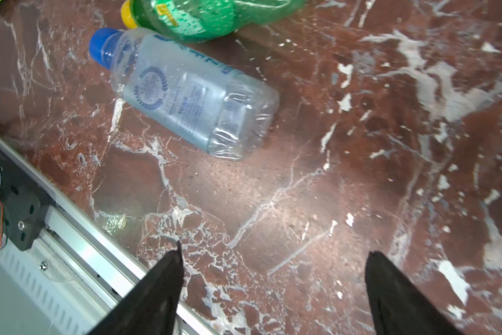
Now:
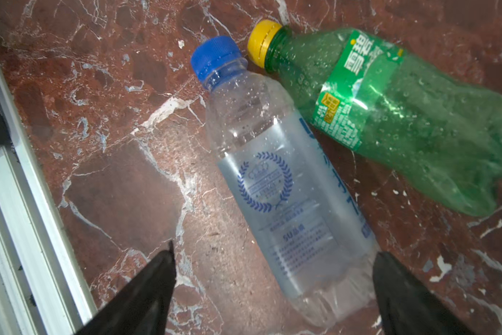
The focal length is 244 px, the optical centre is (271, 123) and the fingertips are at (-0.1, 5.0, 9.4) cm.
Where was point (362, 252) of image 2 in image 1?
[226, 83]
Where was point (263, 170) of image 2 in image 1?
[146, 82]
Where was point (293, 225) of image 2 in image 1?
[180, 101]
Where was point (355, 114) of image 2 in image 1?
[177, 2]
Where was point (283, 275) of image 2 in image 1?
[193, 137]
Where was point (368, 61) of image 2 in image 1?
out of view
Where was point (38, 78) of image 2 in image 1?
[46, 150]
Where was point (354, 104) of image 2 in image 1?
out of view
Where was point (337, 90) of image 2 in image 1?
out of view
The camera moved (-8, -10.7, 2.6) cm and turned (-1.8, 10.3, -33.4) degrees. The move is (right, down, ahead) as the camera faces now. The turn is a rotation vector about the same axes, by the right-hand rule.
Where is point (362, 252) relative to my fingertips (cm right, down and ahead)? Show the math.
In image 1: (226, 83)
Lens distortion: small
Without the rotation = (226, 83) rotated by (1.8, -10.3, 33.4) degrees = (215, 42)
Parallax in y = 42 - 252 = -210 px
Pixels from centre = 42 - 123 = -81 px
Depth = (focal length * move down - pixels from centre * move ahead) / parallax = (244 * (-10.7) - (-81) * 2.6) / (-210) = (-2610.8 - (-210.6)) / (-210) = -2400.2 / (-210) = 11.4 cm
Right of the camera ~ 4.3 cm
Down from the camera ~ 5.6 cm
From the fingertips = (right, down, depth) - fingertips = (4.3, 5.6, 11.4) - (-0.1, 5.0, 9.4) = (4.4, 0.6, 2.0) cm
Between the fingers? maybe
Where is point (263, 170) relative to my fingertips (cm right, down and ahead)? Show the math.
In image 1: (146, 82)
Lens distortion: small
Without the rotation = (146, 82) rotated by (1.8, -10.3, 33.4) degrees = (138, -13)
Parallax in y = -13 - 170 = -183 px
Pixels from centre = -13 - 123 = -136 px
Depth = (focal length * move down - pixels from centre * move ahead) / parallax = (244 * (-10.7) - (-136) * 2.6) / (-183) = (-2610.8 - (-353.6)) / (-183) = -2257.2 / (-183) = 12.3 cm
Right of the camera ~ -0.4 cm
Down from the camera ~ 2.2 cm
From the fingertips = (right, down, depth) - fingertips = (-0.4, 2.2, 12.3) - (-0.1, 5.0, 9.4) = (-0.3, -2.8, 2.9) cm
Between the fingers? no
